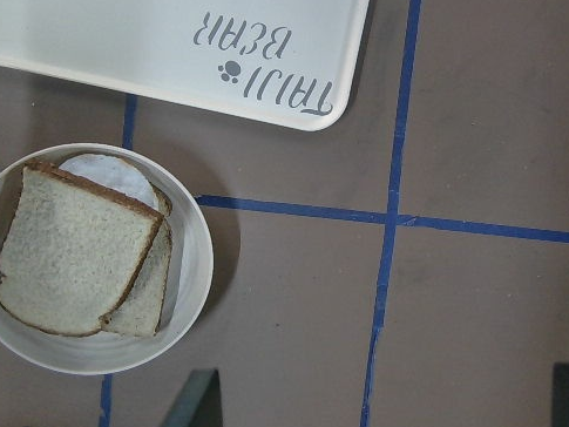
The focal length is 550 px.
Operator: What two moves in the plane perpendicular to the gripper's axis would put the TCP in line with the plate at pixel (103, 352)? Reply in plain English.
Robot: The alignment correction needed for the plate at pixel (103, 352) in gripper coordinates is 0.229 m to the left and 0.133 m down.
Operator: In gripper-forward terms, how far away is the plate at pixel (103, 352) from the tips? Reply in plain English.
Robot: 0.319 m along the approach axis.
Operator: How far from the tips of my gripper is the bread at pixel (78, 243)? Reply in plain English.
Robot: Estimated at 0.375 m.
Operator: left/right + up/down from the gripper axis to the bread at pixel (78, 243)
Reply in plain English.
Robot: Move the gripper 0.233 m to the left and 0.026 m down.
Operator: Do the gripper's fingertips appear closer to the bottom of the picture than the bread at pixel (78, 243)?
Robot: Yes.
